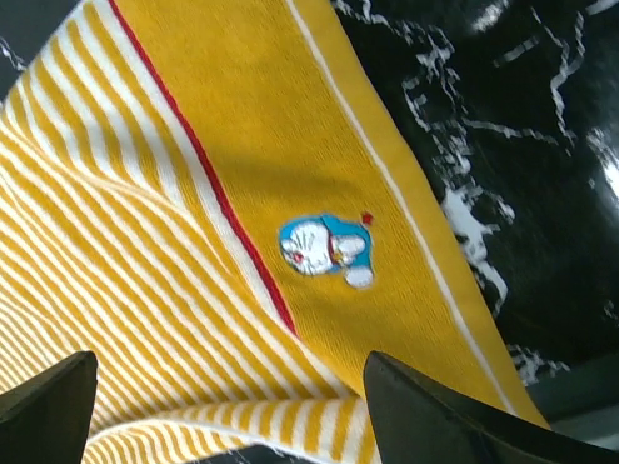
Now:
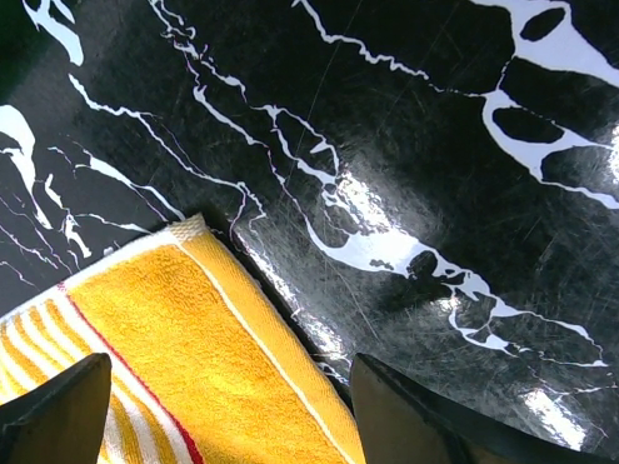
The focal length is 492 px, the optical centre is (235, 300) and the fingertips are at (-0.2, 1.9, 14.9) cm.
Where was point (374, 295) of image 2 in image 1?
out of view
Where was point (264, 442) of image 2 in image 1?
[272, 118]
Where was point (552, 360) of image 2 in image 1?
out of view
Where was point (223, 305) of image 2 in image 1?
out of view
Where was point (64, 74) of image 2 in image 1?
out of view
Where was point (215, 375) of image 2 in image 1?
[231, 36]
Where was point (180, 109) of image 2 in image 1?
out of view
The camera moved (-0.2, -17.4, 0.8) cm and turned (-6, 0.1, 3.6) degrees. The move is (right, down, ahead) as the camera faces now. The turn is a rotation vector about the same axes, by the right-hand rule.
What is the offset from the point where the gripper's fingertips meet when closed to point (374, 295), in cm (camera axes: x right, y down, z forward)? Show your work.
In image 1: out of view, so can't triangulate
Depth ≈ 15.1 cm
Right of the camera = (x − centre x) × depth ÷ focal length = (374 − 235) × 15.1 ÷ 492 = 4.3 cm
Down from the camera = (y − centre y) × depth ÷ focal length = (295 − 300) × 15.1 ÷ 492 = -0.2 cm
From the fingertips = (right, down, depth) − fingertips = (4.3, -0.2, 15.1) − (-0.2, 1.9, 14.9) = (4.5, -2.1, 0.2) cm
If I closed now, would that point be between the fingertips? no
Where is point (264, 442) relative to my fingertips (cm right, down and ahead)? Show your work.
In image 1: (272, 118)
Lens distortion: small
With the camera's turn undone = (272, 118) rotated by (6, -0.1, -3.6) degrees = (259, 55)
Shift in y = 55 − 442 = -387 px
Pixels from centre = 55 − 300 = -245 px
Depth = (focal length × move down − pixels from centre × move ahead) ÷ shift = (492 × (-17.4) − (-245) × 0.8) ÷ (-387) = (-8560.8 − (-196)) ÷ (-387) = -8364.8 ÷ (-387) = 21.6 cm
Right of the camera = (x − centre x) × depth ÷ focal length = (264 − 235) × 21.6 ÷ 492 = 1.3 cm
Down from the camera = (y − centre y) × depth ÷ focal length = (442 − 300) × 21.6 ÷ 492 = 6.2 cm
From the fingertips = (right, down, depth) − fingertips = (1.3, 6.2, 21.6) − (-0.2, 1.9, 14.9) = (1.5, 4.3, 6.7) cm
If I closed now, would that point be between the fingertips? no
